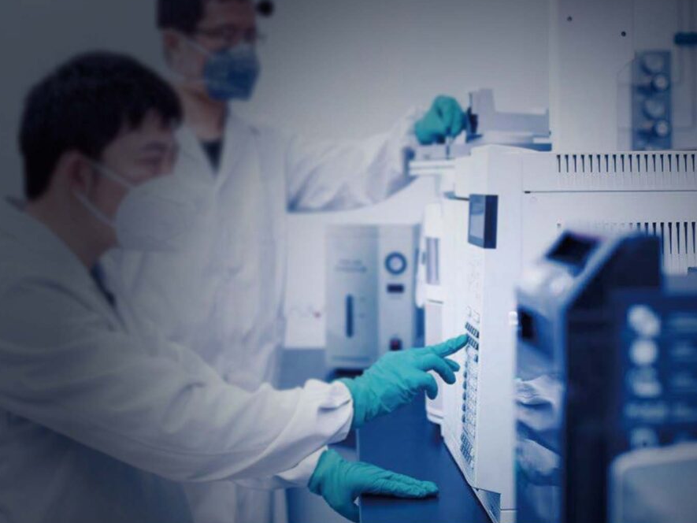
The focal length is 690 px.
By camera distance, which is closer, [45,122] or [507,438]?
[507,438]

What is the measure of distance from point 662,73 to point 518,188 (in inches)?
21.5

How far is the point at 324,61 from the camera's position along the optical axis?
1.61 meters

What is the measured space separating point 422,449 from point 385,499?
181mm

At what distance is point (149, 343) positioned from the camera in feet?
4.77

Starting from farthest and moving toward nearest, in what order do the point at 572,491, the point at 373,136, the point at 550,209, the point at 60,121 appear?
1. the point at 373,136
2. the point at 60,121
3. the point at 550,209
4. the point at 572,491

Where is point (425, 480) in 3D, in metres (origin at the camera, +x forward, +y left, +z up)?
(1.26, -0.14, -0.40)

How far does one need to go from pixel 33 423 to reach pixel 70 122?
1.91 feet

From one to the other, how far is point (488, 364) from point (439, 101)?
0.71m

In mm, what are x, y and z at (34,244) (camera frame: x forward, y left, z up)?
(1262, 581, 31)

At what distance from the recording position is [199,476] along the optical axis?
1252mm

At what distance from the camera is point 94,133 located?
1.36 m

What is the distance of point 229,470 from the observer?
1247 mm

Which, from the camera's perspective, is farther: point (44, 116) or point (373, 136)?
point (373, 136)

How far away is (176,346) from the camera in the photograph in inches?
58.6

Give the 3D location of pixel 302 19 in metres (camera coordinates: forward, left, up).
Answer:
(1.58, 0.11, 0.56)

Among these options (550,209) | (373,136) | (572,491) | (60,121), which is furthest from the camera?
(373,136)

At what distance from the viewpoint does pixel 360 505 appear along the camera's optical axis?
1260mm

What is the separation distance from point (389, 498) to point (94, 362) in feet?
1.90

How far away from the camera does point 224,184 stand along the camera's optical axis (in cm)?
164

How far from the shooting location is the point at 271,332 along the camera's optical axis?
66.8 inches

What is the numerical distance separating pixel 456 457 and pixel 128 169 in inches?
33.9

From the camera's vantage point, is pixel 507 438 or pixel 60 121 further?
pixel 60 121
